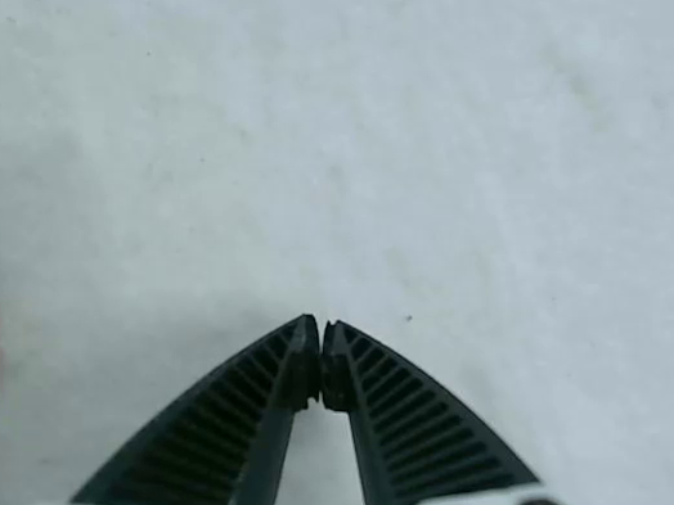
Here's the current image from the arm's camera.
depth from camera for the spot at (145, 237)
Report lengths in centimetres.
15 centimeters
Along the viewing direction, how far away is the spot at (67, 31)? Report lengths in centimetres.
15 centimeters
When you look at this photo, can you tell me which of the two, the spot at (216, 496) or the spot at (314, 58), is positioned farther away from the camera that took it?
the spot at (314, 58)
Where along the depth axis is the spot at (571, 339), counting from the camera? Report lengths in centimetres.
14 centimeters
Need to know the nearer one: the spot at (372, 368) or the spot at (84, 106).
the spot at (372, 368)
